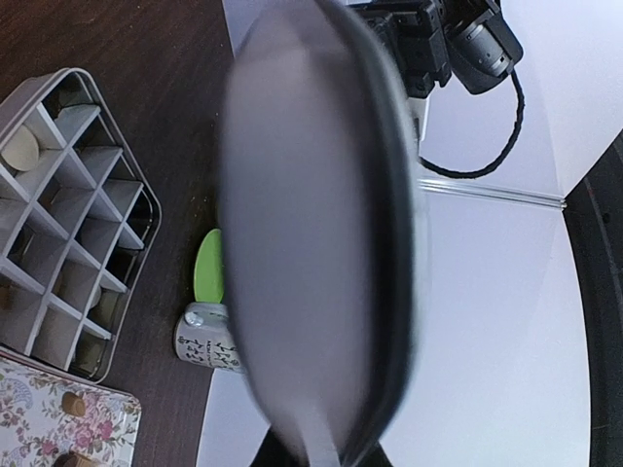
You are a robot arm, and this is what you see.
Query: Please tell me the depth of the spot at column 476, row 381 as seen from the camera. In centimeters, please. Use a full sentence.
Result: The estimated depth of the spot at column 476, row 381 from the camera is 64.0 centimeters.
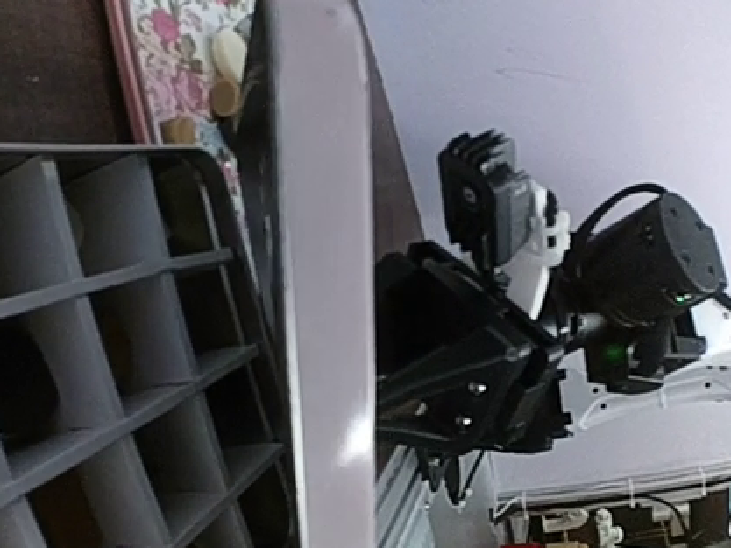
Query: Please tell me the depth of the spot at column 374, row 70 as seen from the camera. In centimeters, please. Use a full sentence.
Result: The estimated depth of the spot at column 374, row 70 from the camera is 73.1 centimeters.
